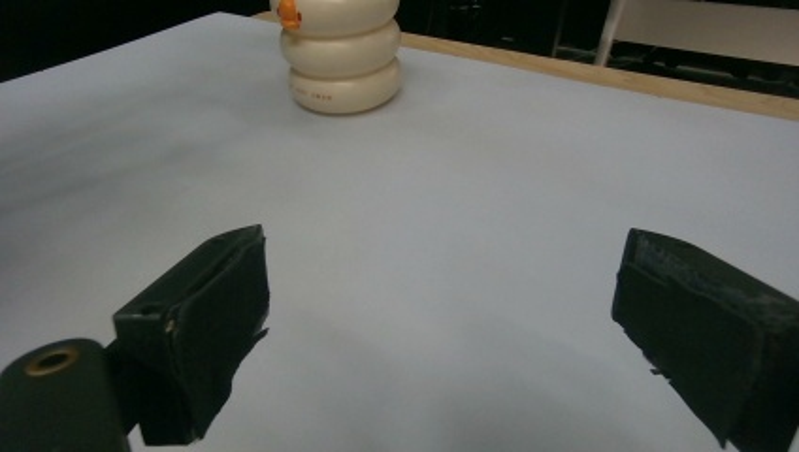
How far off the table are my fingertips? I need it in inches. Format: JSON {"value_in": 3.4}
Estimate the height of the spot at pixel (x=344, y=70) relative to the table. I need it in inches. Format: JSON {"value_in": 1.6}
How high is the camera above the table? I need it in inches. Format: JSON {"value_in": 6.6}
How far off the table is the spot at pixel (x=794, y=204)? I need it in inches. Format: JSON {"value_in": 0.0}
